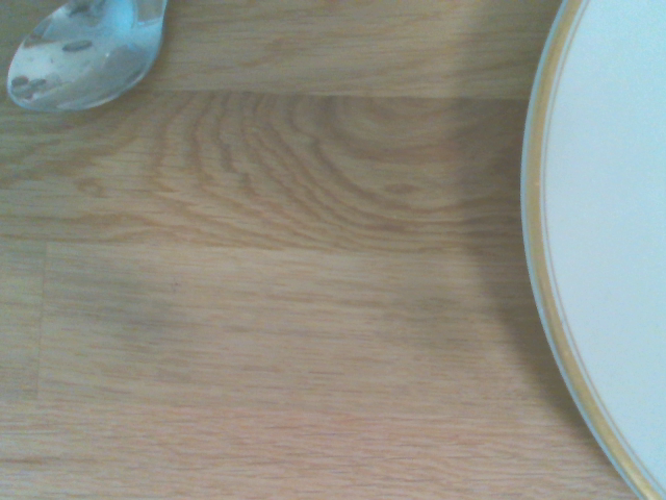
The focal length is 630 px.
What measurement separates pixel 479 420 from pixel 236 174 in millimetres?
110

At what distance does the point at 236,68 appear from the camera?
207mm

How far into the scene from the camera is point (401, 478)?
0.199 metres

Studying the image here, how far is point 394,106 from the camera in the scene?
20.5 cm

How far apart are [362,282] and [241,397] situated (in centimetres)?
5.3

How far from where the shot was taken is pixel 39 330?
20.5 cm

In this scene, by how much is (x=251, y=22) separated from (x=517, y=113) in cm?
9.1

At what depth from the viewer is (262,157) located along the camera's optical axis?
0.206 metres

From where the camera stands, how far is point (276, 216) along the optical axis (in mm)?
205

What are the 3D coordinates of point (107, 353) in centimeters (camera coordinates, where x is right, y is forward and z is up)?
(-7.3, 20.4, -3.5)

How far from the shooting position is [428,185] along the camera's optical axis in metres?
0.204

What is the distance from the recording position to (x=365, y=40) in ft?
0.677

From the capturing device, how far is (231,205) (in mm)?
205

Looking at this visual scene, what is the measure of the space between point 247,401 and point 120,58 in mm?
115

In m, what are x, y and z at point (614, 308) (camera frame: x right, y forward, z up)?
(0.082, 0.186, -0.019)

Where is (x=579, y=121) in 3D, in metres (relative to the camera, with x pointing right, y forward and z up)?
(0.072, 0.188, 0.036)

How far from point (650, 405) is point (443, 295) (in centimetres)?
6.6

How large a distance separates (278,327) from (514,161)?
0.305ft
